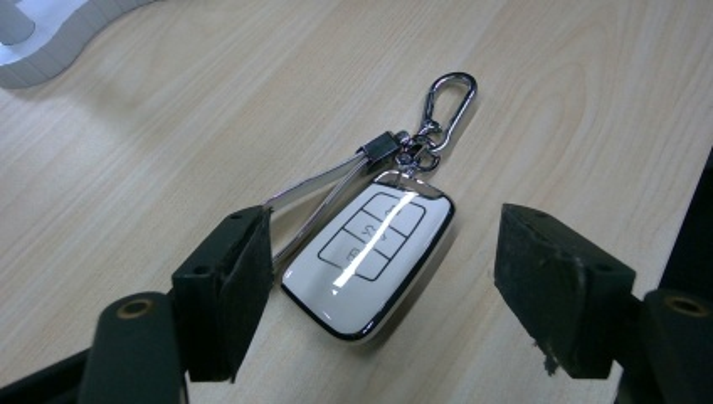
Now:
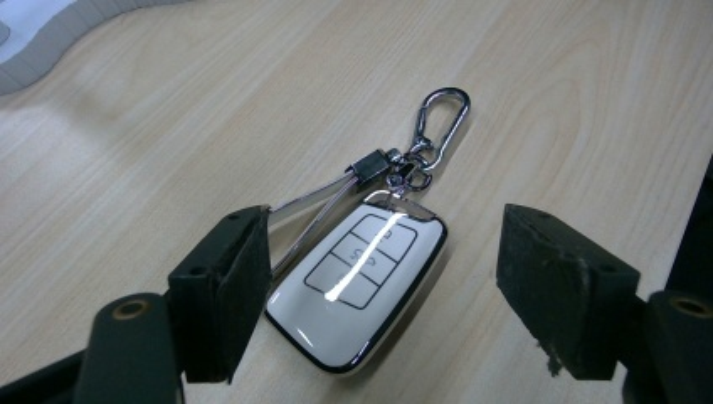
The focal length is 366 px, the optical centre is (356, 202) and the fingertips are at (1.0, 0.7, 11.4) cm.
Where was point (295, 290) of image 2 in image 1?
[309, 263]
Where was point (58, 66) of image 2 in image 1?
[80, 58]
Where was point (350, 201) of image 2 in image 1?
[361, 181]
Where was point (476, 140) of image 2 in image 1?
[483, 123]
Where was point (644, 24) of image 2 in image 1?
[651, 7]
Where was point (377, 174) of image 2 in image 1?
[387, 154]
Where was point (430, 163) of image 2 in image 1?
[438, 145]
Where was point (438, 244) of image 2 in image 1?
[445, 221]
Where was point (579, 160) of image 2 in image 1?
[584, 141]
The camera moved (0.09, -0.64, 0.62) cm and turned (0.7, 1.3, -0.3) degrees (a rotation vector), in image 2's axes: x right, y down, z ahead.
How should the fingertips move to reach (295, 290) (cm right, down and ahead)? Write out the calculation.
Match in image 1: (309, 263)
Lens distortion: small
Without the rotation = (309, 263) rotated by (-0.7, -1.3, 0.3) degrees = (300, 268)
Disparity in y = 268 − 290 = -22 px
Pixels from centre = 268 − 202 = 66 px
Depth = (focal length × move down − pixels from centre × move ahead) / disparity = (366 × (-0.64) − 66 × 0.62) / (-22) = (-234.24 − 40.92) / (-22) = -275.16 / (-22) = 12.5 cm
Right of the camera = (x − centre x) × depth / focal length = (295 − 356) × 12.5 / 366 = -2.1 cm
Down from the camera = (y − centre y) × depth / focal length = (290 − 202) × 12.5 / 366 = 3.0 cm
Offset = (right, down, depth) − fingertips = (-2.1, 3.0, 12.5) − (1.0, 0.7, 11.4) = (-3.1, 2.3, 1.1) cm
Is that point where the fingertips would close? no
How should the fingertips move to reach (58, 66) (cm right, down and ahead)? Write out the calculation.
Match in image 1: (80, 58)
Lens distortion: small
Without the rotation = (80, 58) rotated by (-0.7, -1.3, 0.3) degrees = (69, 59)
Disparity in x = 69 − 58 = 11 px
Pixels from centre = 69 − 356 = -287 px
Depth = (focal length × move right − pixels from centre × move ahead) / disparity = (366 × 0.09 − (-287) × 0.62) / 11 = (32.94 − (-177.94)) / 11 = 210.88 / 11 = 19.2 cm
Right of the camera ≈ -15.8 cm
Down from the camera ≈ -7.2 cm
Offset = (right, down, depth) − fingertips = (-15.8, -7.2, 19.2) − (1.0, 0.7, 11.4) = (-16.8, -7.9, 7.8) cm
Is that point where the fingertips would close? no
